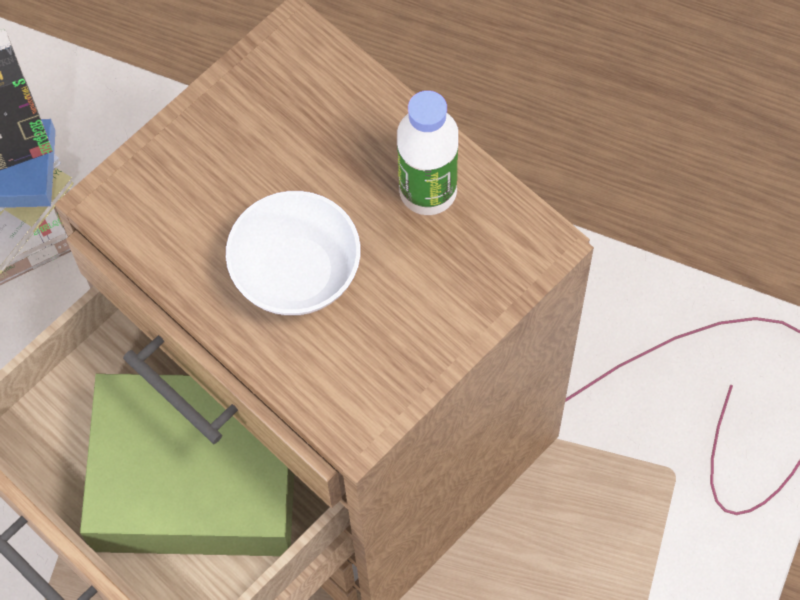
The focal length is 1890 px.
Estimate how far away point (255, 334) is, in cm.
155.2
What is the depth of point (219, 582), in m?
1.66
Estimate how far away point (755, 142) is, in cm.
295.5
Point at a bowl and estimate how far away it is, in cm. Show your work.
Pixel: (293, 253)
Edges: (226, 253), (359, 253)
Span in the image = 359 - 226 = 133 px
Real span: about 10.9 cm
Depth = focal length * real span / span in the image = 1890 * 10.9 / 133 = 154.9 cm
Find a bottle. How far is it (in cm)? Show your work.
Pixel: (427, 155)
Edges: (398, 152), (457, 152)
Span in the image = 457 - 398 = 59 px
Real span: about 4.7 cm
Depth = focal length * real span / span in the image = 1890 * 4.7 / 59 = 150.6 cm
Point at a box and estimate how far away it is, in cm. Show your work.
Pixel: (179, 477)
Edges: (87, 461), (292, 472)
Span in the image = sqrt((292 - 87)^2 + (472 - 461)^2) = 205 px
Real span: about 17.9 cm
Depth = focal length * real span / span in the image = 1890 * 17.9 / 205 = 165.0 cm
